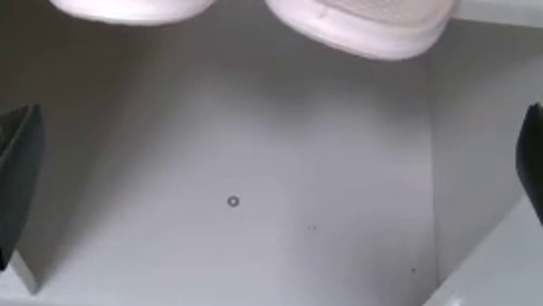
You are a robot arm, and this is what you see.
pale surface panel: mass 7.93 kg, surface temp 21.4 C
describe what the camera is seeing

A plain pale grey-white surface with a small dark ring on it, two rounded pale pinkish-white objects at the top edge, and dark gripper fingers at either side.

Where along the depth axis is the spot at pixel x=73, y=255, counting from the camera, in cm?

41.6 cm.

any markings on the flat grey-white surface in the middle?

Yes, there's a small dark ring-shaped mark plus a couple of tiny specks.

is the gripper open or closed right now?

It looks open, with the dark fingers far apart at the left and right edges.

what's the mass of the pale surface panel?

7.93 kg

